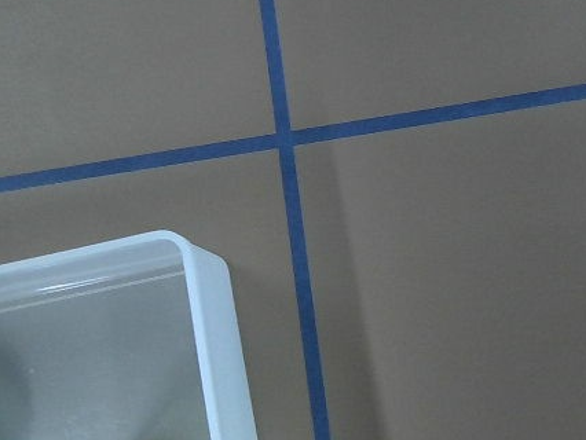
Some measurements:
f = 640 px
Tell me the distance between point (x=395, y=178) and point (x=19, y=205).
A) 239 mm
B) 510 mm
C) 1091 mm
A
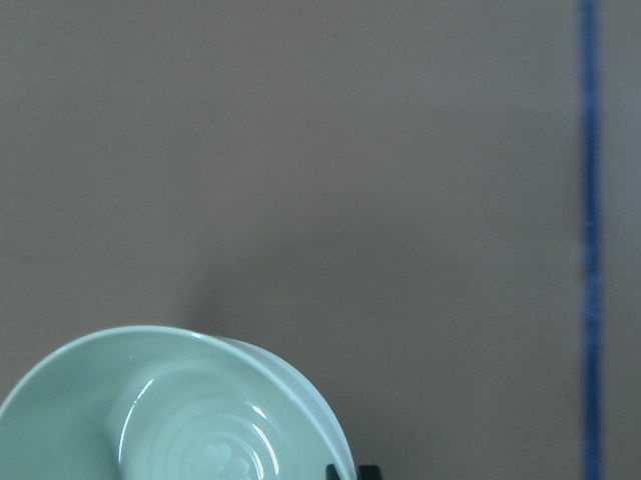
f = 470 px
Tell me the distance between point (x=364, y=113) and point (x=415, y=170).
A) 96 mm
B) 167 mm
C) 55 mm
C
